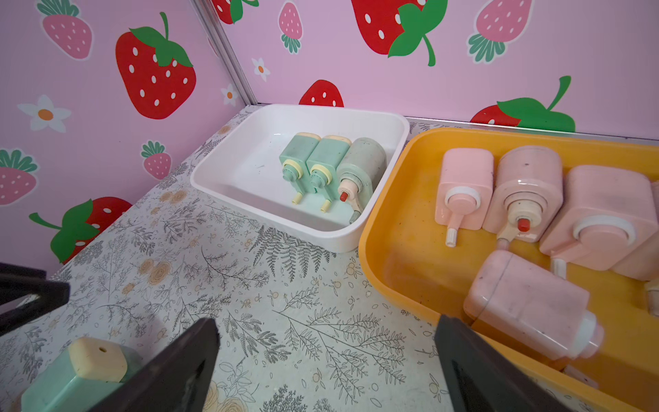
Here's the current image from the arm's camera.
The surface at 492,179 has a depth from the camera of 0.253 metres.
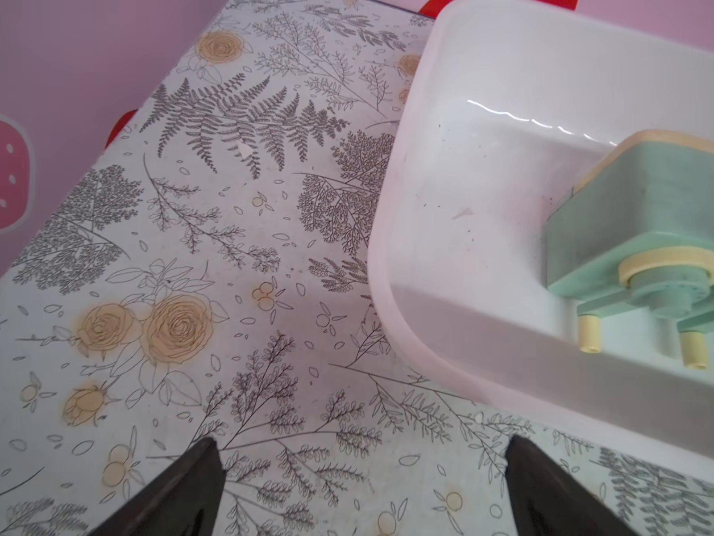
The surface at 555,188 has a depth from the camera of 0.228 metres.
